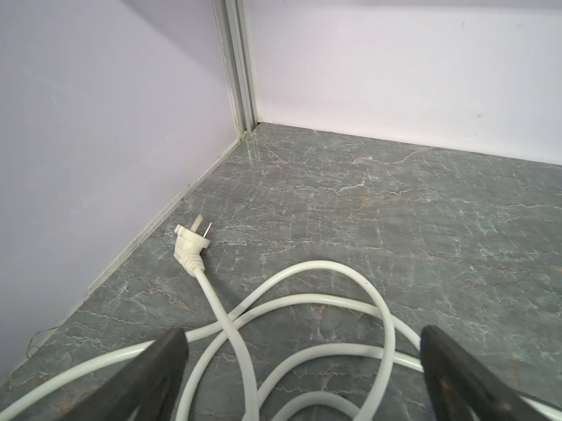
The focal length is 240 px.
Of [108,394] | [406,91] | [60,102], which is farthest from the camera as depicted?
[406,91]

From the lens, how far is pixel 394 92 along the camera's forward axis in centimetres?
36.2

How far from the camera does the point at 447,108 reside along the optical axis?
0.346 m

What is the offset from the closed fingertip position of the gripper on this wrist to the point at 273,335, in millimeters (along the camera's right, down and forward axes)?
(-12, 45, 99)

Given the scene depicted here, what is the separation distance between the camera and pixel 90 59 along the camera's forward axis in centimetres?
24.9

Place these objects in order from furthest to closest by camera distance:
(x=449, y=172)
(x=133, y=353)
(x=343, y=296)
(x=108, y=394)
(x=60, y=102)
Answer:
(x=449, y=172) > (x=60, y=102) > (x=343, y=296) > (x=133, y=353) > (x=108, y=394)

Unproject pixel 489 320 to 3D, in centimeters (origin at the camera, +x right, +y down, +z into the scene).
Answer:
(17.1, 8.4, 18.3)

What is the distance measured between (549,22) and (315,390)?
1.491 ft

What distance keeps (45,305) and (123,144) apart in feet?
0.562

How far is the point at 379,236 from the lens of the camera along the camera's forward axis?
250 millimetres

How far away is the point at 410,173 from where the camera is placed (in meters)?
0.320

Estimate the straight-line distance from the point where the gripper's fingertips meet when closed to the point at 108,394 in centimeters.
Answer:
5.9

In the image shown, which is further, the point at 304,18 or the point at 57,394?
the point at 304,18

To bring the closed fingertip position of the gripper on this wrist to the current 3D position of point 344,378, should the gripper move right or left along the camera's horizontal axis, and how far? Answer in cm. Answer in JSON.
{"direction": "right", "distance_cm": 3.9}

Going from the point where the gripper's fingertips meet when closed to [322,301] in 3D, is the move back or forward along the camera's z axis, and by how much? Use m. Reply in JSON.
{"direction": "forward", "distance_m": 0.109}

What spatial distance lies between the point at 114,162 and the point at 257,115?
0.912 ft

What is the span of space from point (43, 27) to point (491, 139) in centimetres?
54.9

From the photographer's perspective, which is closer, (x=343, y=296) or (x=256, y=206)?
(x=343, y=296)

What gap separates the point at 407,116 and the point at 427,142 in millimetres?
52

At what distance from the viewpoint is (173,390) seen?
90 mm

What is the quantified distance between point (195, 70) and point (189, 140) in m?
0.098

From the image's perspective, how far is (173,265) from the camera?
252 millimetres

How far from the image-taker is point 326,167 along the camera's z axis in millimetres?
347

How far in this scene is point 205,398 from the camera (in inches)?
6.72

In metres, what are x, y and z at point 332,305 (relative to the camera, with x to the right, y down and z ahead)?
(0.045, 0.077, 0.205)

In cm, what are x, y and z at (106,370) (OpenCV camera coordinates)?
(-13.0, 11.3, 19.1)

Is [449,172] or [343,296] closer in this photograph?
[343,296]
